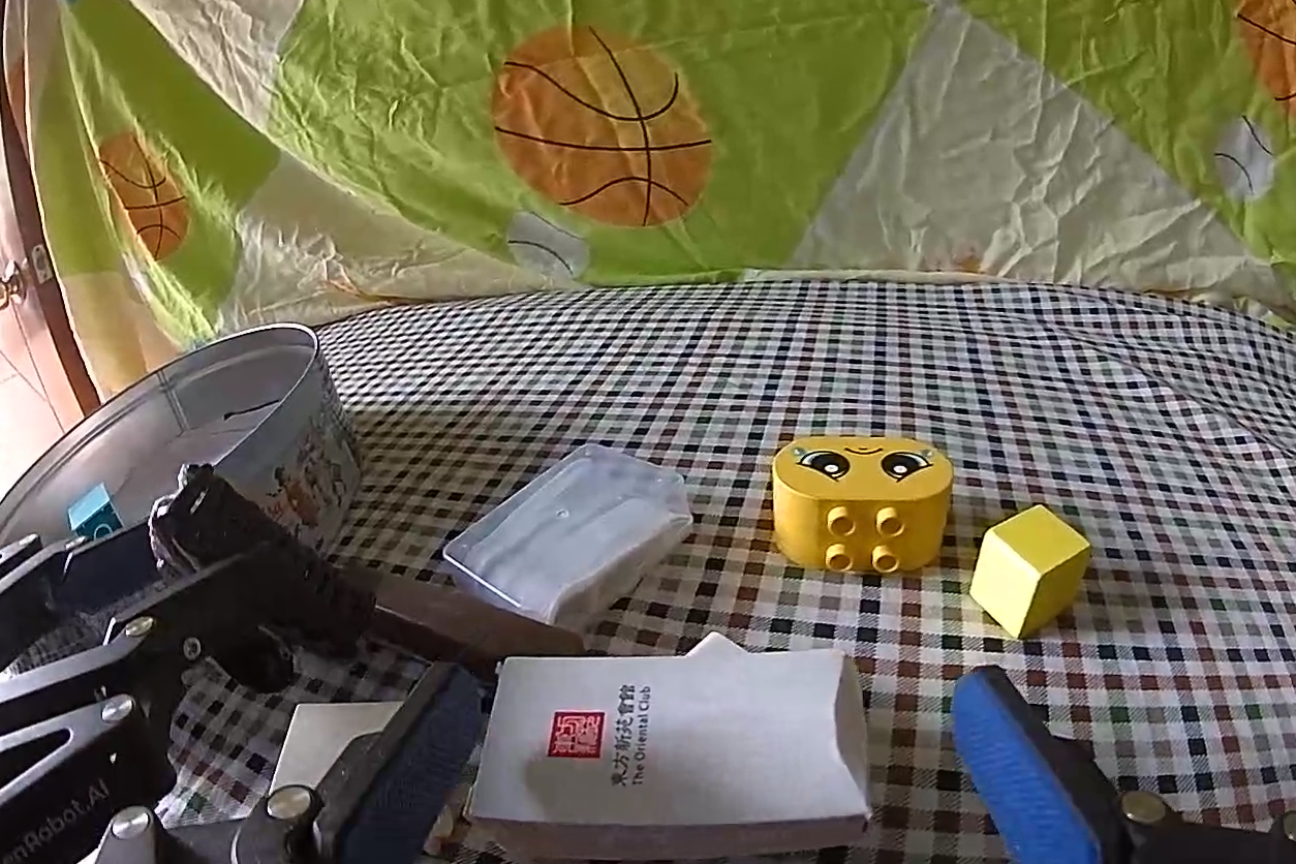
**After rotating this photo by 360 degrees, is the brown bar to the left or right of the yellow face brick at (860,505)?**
Left

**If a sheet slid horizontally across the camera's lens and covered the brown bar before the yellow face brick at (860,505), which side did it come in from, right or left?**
Left

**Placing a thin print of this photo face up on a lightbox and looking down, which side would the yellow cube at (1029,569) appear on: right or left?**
Right

